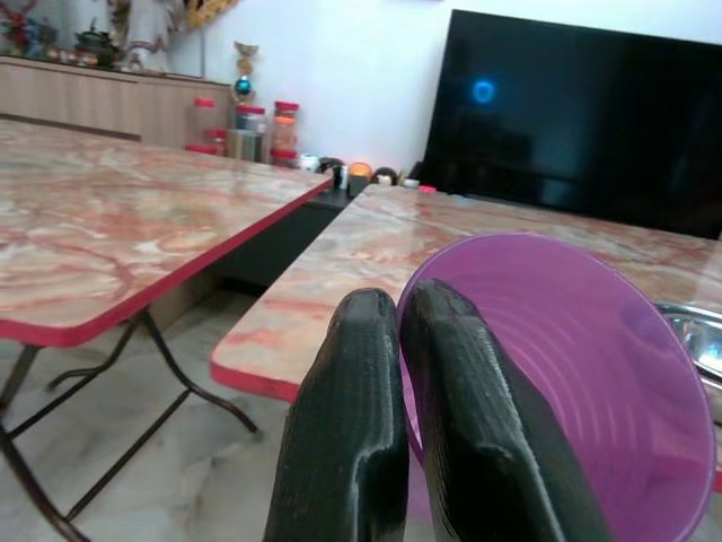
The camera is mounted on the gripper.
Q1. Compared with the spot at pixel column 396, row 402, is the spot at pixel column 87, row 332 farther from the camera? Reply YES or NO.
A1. YES

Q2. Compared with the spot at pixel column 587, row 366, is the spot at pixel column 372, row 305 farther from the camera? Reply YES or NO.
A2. NO

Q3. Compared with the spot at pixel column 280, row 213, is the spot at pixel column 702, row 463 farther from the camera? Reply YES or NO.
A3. NO

